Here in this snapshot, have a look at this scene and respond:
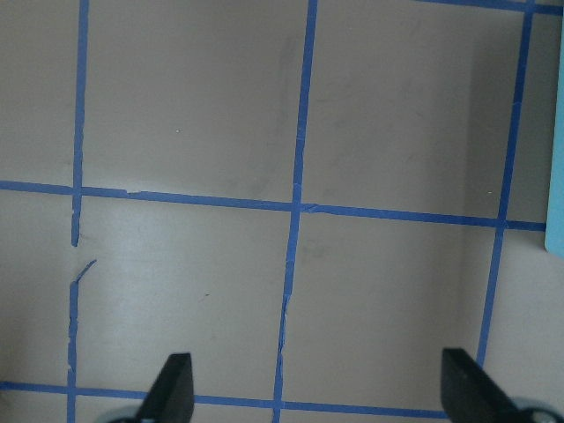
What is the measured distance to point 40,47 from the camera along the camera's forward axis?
0.44 metres

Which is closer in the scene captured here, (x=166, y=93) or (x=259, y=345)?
(x=166, y=93)

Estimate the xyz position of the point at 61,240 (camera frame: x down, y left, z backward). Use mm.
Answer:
(36, 257, -462)

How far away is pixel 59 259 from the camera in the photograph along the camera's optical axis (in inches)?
18.31

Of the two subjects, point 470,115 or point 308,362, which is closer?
point 470,115

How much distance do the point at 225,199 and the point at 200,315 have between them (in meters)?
0.14

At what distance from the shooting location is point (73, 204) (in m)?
0.46

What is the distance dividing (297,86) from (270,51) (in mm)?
48

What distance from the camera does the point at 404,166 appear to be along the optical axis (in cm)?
46.1

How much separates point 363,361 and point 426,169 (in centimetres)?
24.0

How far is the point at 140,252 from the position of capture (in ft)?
1.53

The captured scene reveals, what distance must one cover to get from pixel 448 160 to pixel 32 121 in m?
0.46

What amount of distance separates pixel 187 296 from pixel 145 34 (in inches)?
11.58

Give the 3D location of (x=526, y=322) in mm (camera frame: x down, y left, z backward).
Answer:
(137, -287, -487)

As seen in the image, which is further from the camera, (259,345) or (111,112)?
(259,345)

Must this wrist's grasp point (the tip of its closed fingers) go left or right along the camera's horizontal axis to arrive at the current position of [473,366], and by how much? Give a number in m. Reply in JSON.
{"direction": "right", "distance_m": 0.048}

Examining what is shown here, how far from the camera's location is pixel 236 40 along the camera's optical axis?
0.44 metres

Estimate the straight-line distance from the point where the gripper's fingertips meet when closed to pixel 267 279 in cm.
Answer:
31.7

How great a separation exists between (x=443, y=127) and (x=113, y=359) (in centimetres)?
46.8

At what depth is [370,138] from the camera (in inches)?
17.98

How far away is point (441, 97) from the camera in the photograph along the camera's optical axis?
17.82 inches

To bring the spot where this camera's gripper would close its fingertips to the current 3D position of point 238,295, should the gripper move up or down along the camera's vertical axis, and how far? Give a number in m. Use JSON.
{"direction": "down", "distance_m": 0.042}

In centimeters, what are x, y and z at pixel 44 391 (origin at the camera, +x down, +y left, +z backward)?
(21.9, 29.1, -48.5)

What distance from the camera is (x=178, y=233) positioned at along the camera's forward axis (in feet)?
1.53

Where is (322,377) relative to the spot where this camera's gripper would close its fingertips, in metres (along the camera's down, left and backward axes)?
(0.144, -0.032, -0.331)
